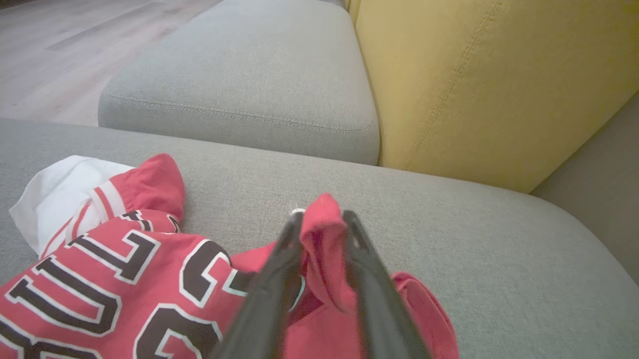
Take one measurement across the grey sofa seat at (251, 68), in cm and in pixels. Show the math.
Actual size ≈ 49.4 cm
Edges: (143, 54), (368, 85)
Size in pixels = sqrt((368 - 143)^2 + (85 - 54)^2) = 227 px
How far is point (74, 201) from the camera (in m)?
0.187
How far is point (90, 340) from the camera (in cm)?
12.4
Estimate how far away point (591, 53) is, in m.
0.293
